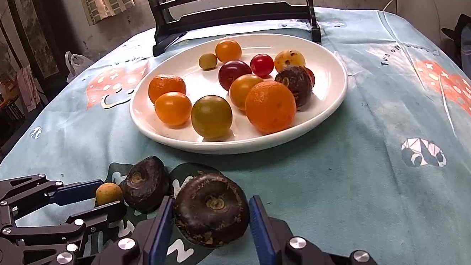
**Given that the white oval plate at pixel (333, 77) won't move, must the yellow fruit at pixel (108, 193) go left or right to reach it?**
right

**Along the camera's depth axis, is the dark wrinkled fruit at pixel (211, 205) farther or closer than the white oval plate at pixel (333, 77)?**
closer

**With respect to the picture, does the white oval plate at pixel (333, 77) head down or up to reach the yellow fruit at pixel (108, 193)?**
down

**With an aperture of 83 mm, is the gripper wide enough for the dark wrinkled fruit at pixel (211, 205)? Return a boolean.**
true

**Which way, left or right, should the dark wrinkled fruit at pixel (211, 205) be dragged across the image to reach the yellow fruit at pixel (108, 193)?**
left

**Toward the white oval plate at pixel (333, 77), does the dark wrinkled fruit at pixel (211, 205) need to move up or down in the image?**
up

